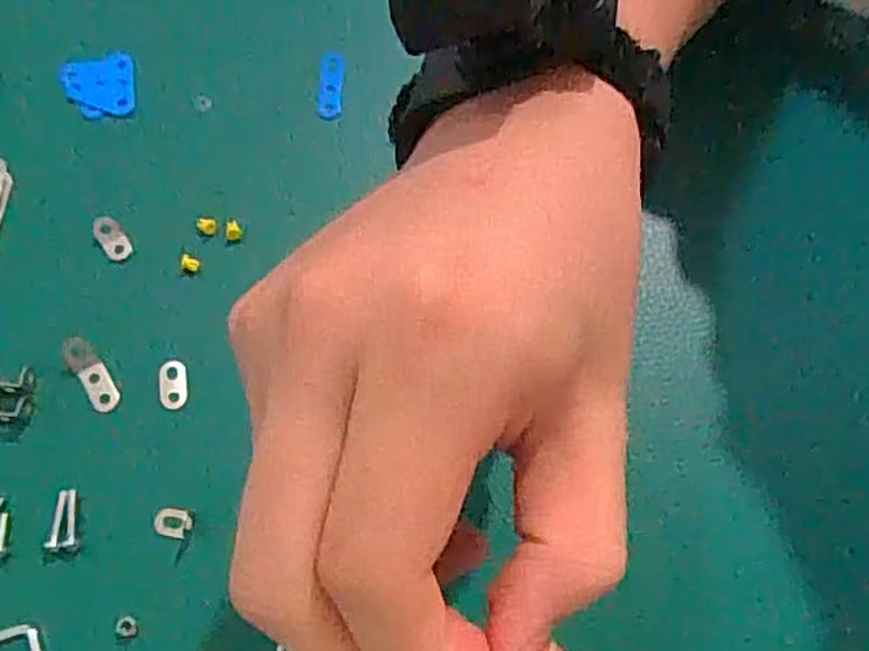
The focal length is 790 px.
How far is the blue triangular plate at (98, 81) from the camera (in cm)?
35.2
